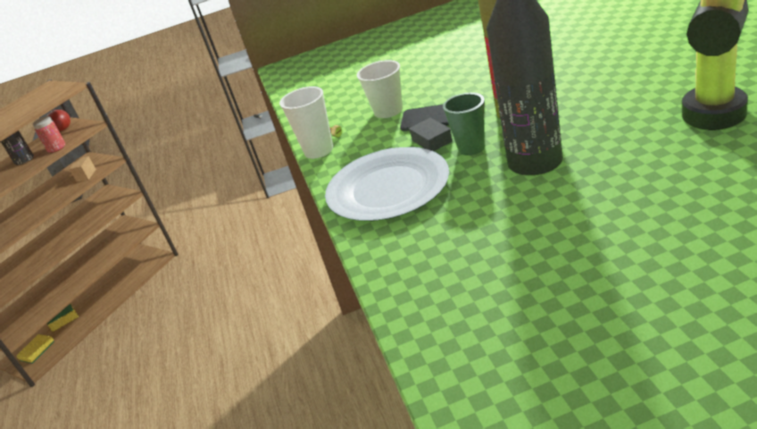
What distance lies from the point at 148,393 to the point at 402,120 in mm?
1331

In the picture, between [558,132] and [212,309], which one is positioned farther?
[212,309]

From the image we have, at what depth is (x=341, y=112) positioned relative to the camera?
1427 mm

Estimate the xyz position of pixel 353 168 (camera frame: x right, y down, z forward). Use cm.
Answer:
(-4.4, -8.0, 120.9)

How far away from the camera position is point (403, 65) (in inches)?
60.71

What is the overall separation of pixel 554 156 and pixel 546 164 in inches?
0.66

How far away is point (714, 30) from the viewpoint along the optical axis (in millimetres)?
984

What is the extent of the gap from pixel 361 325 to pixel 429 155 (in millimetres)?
1085

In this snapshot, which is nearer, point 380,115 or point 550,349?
point 550,349

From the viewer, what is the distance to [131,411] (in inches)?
82.56

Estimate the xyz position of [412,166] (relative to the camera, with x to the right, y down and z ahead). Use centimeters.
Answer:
(5.8, -8.1, 118.1)

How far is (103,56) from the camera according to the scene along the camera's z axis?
5.093m

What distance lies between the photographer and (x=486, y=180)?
1104mm

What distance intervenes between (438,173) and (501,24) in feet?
0.880

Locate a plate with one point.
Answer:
(386,183)

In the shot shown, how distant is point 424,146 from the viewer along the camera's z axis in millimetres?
1225

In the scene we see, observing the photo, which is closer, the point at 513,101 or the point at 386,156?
the point at 513,101

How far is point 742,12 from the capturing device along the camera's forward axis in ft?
3.226
